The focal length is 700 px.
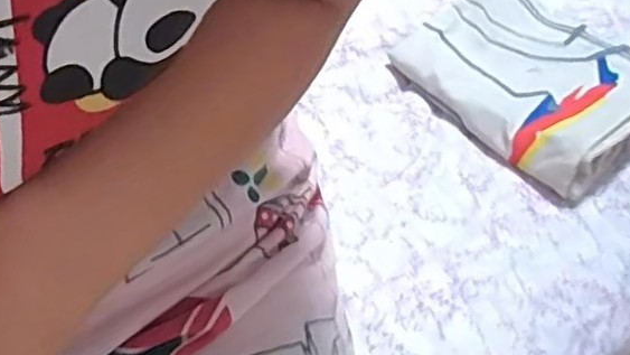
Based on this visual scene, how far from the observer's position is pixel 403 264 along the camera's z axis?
48.5cm

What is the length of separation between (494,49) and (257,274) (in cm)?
35.1

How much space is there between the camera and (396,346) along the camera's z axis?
0.445m

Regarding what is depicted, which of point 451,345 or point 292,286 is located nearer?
point 292,286

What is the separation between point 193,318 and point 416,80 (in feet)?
1.089

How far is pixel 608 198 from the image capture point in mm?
544

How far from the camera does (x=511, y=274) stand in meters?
0.491

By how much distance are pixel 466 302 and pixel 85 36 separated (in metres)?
0.351

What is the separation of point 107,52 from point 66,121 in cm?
2.7

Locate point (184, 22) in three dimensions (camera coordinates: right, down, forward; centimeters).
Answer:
(-3.8, -4.4, 19.9)

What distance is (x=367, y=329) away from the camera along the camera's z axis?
450 millimetres

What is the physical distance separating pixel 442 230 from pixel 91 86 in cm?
34.9

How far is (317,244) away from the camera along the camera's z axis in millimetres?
388

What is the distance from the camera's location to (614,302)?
1.634 ft

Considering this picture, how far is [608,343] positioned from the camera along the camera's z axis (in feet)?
1.580

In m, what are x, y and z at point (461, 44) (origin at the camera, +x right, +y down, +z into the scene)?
(0.120, -0.111, 0.604)

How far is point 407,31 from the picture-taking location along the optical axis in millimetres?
613

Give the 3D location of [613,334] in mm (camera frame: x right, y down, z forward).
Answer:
(193, 102, 488)

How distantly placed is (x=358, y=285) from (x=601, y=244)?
6.97 inches
